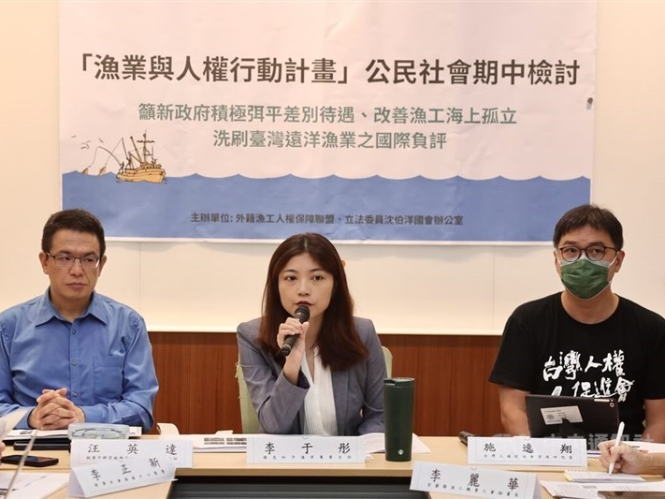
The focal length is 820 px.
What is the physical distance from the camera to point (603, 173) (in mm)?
4048

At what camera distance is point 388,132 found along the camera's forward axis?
398 centimetres

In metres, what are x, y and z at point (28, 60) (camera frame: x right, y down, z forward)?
(-1.46, -0.91, 3.93)

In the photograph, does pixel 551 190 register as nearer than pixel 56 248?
No

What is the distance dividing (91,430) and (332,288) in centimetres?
95

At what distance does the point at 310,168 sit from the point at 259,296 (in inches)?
26.6

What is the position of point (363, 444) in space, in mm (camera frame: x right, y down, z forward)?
(86, 543, 2298)

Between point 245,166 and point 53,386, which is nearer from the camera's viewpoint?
point 53,386

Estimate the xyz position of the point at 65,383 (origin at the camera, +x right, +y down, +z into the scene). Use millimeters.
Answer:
(-942, 471, 2888)

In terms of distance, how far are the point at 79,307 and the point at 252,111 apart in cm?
142

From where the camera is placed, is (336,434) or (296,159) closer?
(336,434)

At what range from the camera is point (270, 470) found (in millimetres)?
2196

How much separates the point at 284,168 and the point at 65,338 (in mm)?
1466

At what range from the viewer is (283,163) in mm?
3982

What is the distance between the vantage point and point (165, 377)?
397cm

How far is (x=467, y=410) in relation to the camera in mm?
4018

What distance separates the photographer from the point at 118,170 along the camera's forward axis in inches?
156

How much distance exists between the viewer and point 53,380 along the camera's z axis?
288cm

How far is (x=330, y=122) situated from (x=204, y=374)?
1363 mm

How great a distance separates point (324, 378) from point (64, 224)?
1069mm

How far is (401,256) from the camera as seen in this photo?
4050mm
